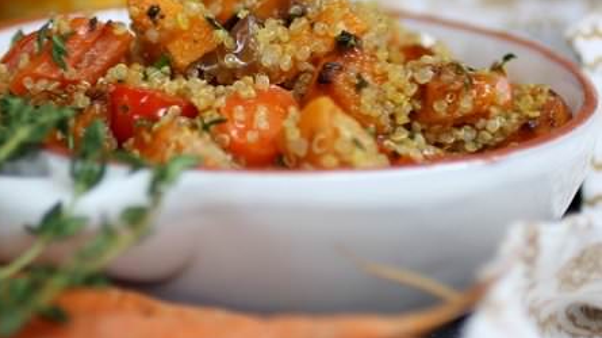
**What's the physical length of the diced tomato at (76, 58)? Use a full sentence.**
Tip to tip, the diced tomato at (76, 58) measures about 0.03 meters.

